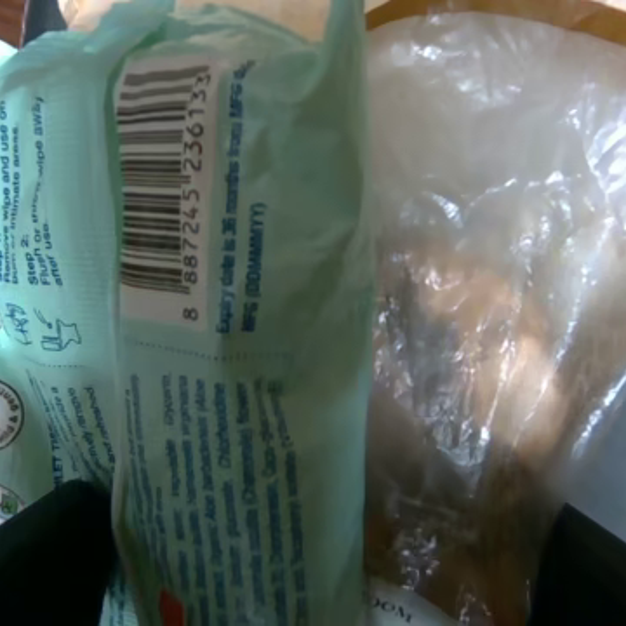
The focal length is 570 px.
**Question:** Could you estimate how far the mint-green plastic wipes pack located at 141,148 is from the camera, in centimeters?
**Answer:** 6.9 cm

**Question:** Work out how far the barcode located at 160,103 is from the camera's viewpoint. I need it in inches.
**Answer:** 2.7 in

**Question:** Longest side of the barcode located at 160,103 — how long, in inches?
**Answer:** 1.2 in

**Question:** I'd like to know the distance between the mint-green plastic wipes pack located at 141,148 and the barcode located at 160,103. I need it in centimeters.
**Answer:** 0.6 cm

